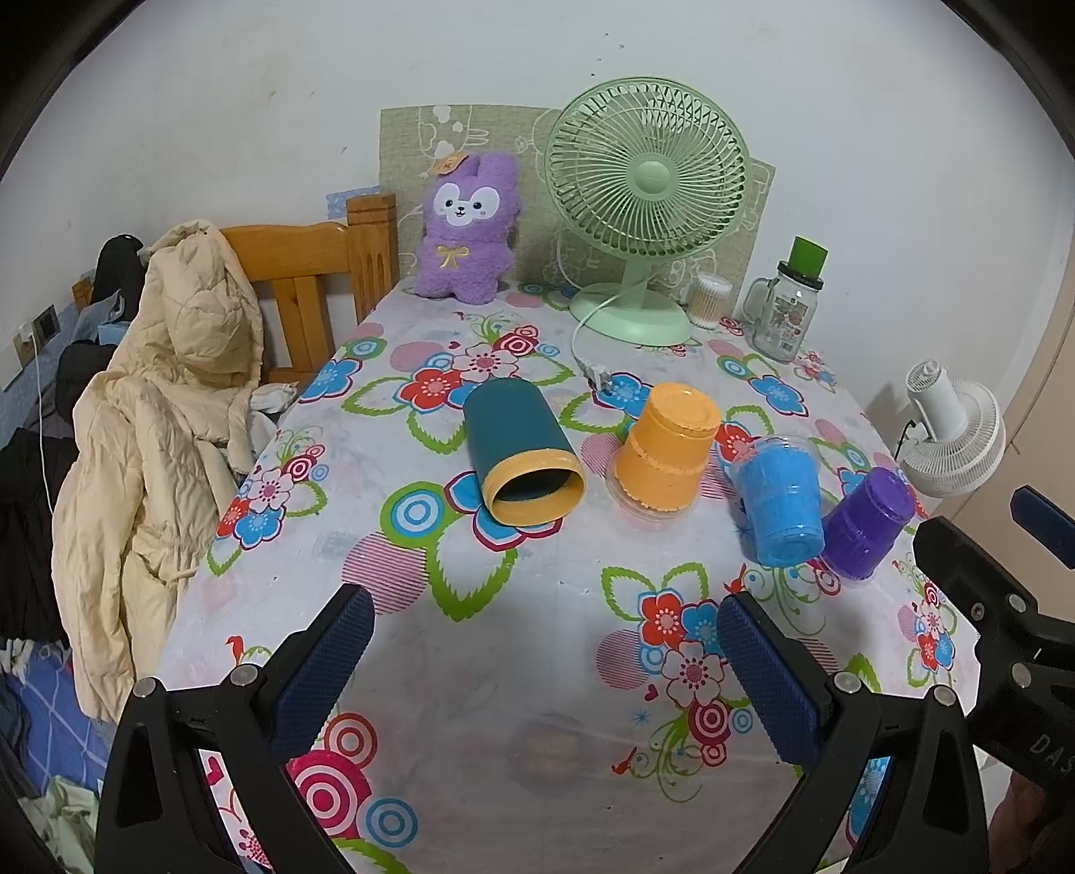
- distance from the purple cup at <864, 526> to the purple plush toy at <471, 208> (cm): 55
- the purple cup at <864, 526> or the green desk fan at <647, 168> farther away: green desk fan
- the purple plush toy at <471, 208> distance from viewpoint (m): 0.45
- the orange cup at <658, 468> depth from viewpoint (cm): 27
